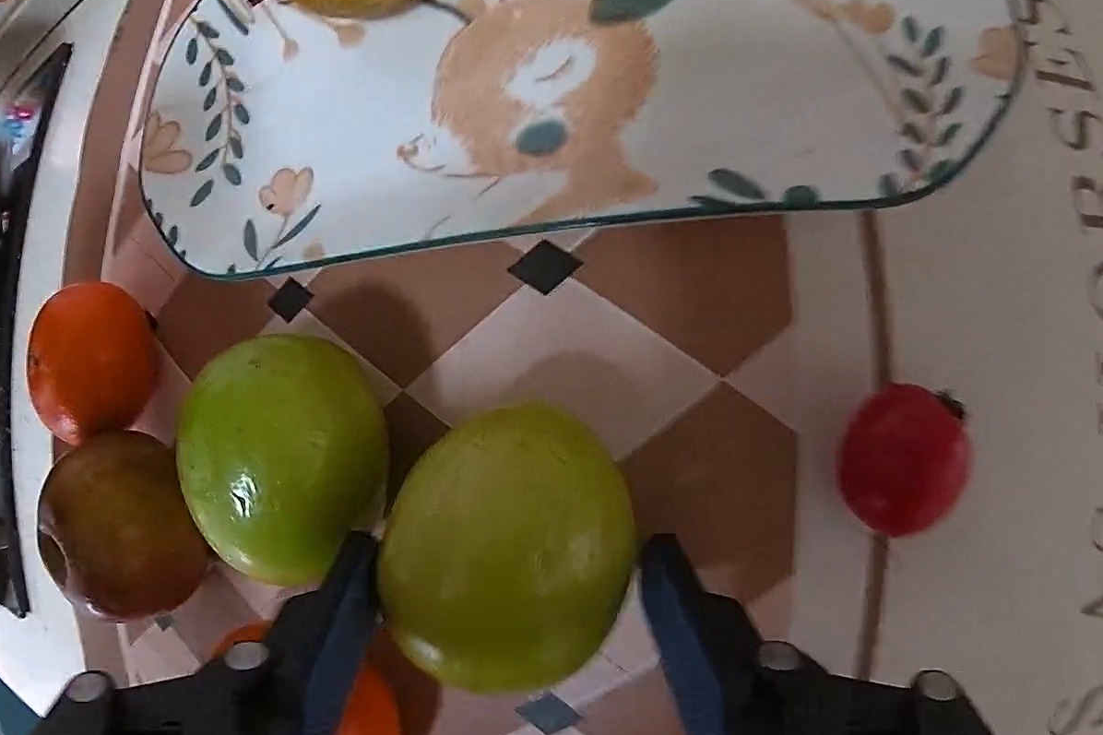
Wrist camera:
To get to the plate at (745, 140), what vertical direction in the photo does the green apple need to move in?
1. up 2. down
=> 1. up
Could you check if the green apple is to the left or right of the plate at (745, 140) in this image?
1. left 2. right
=> 1. left
Estimate the width of the green apple: is it above 0.1m?
1. Yes 2. No
=> 2. No
